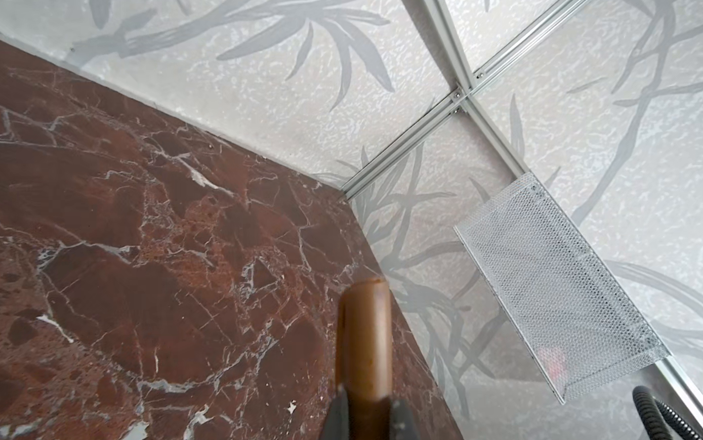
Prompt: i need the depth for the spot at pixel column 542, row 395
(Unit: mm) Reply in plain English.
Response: The estimated depth of the spot at pixel column 542, row 395 from the camera is 650 mm.

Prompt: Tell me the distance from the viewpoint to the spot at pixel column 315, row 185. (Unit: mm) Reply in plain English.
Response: From the viewpoint of this photo, the spot at pixel column 315, row 185 is 753 mm away.

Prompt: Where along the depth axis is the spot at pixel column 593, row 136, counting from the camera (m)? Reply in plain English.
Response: The spot at pixel column 593, row 136 appears at a camera distance of 0.669 m.

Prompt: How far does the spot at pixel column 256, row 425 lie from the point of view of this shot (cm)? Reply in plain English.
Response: From the lens, the spot at pixel column 256, row 425 is about 33.0 cm away.

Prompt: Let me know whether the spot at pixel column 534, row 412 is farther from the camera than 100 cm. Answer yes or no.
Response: No.

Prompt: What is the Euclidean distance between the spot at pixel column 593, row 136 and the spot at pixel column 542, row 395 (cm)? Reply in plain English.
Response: The spot at pixel column 593, row 136 and the spot at pixel column 542, row 395 sit about 49.7 cm from each other.

